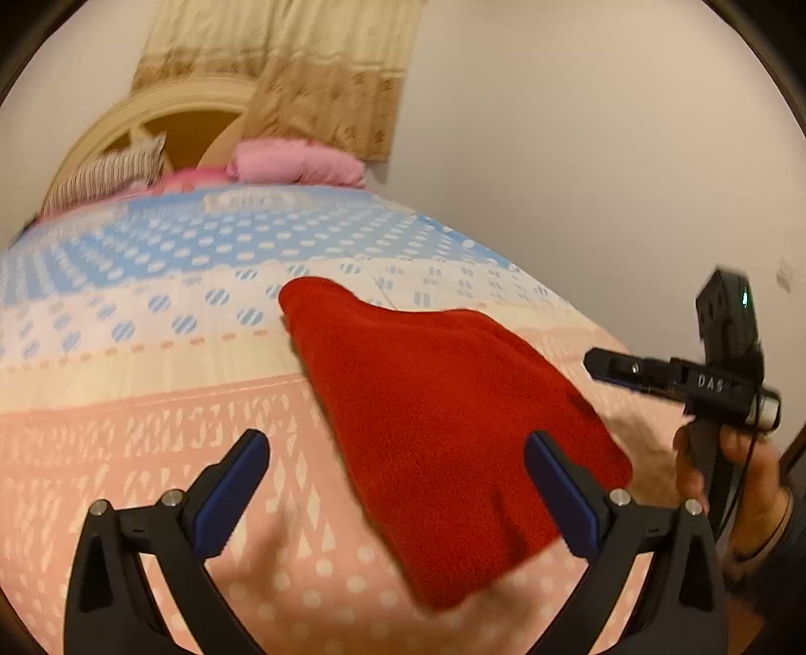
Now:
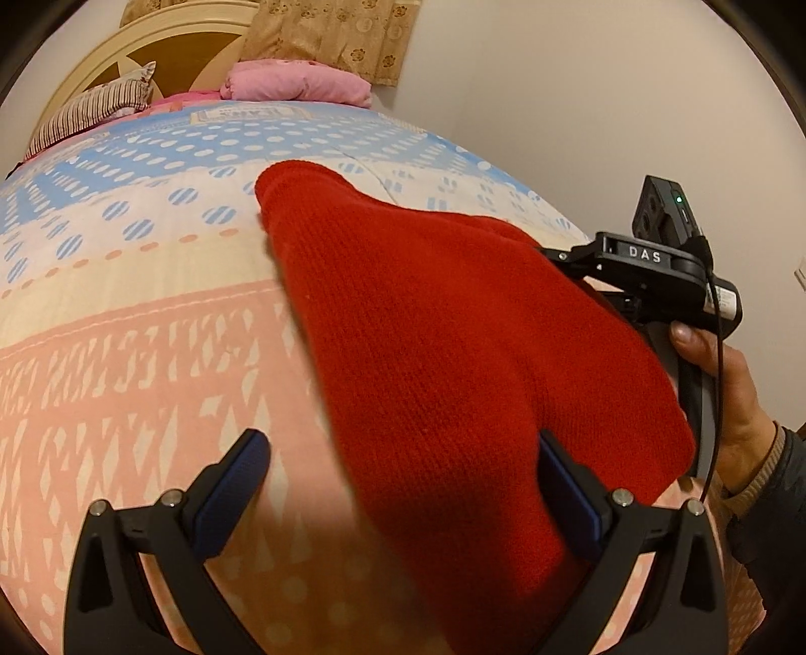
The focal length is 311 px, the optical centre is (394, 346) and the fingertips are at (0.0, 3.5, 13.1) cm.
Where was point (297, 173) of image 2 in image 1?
[313, 291]
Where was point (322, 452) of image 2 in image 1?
[341, 484]
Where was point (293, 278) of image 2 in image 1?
[317, 375]
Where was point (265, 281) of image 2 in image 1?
[293, 374]
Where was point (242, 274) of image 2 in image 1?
[276, 368]
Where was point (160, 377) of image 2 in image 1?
[226, 439]
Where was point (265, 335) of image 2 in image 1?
[299, 412]
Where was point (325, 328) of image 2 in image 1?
[342, 409]
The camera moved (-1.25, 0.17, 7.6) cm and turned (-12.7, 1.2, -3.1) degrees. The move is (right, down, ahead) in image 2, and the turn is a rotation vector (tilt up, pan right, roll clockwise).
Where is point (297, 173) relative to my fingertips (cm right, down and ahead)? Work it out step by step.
Same point in image 1: (313, 291)
Lens distortion: too large to triangulate
Depth ≈ 18.1 cm
Right of the camera ≈ -6.6 cm
Down from the camera ≈ -11.8 cm
From the fingertips = (right, down, depth) - fingertips = (-6.6, -11.8, 18.1) - (0.0, 3.5, 13.1) = (-6.6, -15.3, 5.0) cm
Is that point where the fingertips would close? no
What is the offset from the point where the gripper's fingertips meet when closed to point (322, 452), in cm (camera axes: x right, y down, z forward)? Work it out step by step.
Same point in image 1: (341, 484)
Lens distortion: too large to triangulate
Depth ≈ 11.2 cm
Right of the camera ≈ -2.8 cm
Down from the camera ≈ 4.1 cm
From the fingertips = (right, down, depth) - fingertips = (-2.8, 4.1, 11.2) - (0.0, 3.5, 13.1) = (-2.8, 0.6, -1.9) cm
Is that point where the fingertips would close? maybe
